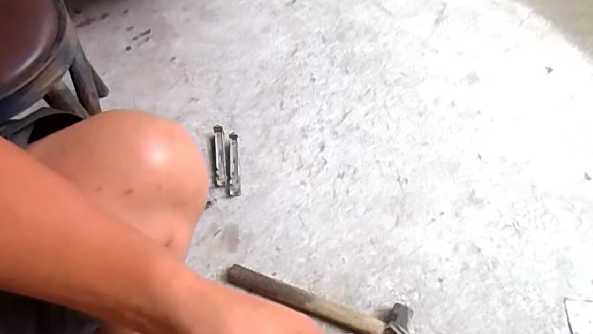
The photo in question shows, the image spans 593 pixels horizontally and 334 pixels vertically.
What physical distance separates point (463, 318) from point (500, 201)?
0.919 ft

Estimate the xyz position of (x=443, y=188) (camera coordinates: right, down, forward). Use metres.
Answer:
(0.328, 0.048, 0.943)

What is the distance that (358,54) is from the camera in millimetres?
1124

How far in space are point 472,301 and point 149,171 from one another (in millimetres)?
698

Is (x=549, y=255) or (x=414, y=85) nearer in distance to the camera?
(x=549, y=255)

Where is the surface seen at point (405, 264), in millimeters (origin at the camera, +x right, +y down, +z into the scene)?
(217, 193, 838)

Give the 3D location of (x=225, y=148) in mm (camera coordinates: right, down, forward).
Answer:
(-157, -41, 937)

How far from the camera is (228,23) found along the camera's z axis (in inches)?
45.52

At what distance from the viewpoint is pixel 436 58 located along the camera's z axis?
1147 mm

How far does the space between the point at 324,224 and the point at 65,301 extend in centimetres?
61.8

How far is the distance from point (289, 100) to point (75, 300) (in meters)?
0.786

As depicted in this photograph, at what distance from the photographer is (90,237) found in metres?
0.300

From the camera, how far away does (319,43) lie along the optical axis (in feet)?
3.762

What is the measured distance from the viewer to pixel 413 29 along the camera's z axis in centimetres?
119.6

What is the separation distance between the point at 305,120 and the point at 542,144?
1.876 feet

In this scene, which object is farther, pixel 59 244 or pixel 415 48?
pixel 415 48

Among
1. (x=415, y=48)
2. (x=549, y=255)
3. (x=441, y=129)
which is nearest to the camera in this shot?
(x=549, y=255)

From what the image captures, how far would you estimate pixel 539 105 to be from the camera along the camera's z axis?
1074 millimetres

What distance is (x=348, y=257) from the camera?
84.6cm

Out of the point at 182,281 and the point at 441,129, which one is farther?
the point at 441,129

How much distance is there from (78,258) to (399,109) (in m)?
0.871

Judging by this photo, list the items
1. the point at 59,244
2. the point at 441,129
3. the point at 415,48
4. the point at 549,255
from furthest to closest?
the point at 415,48 → the point at 441,129 → the point at 549,255 → the point at 59,244

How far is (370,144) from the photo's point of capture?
0.984 metres
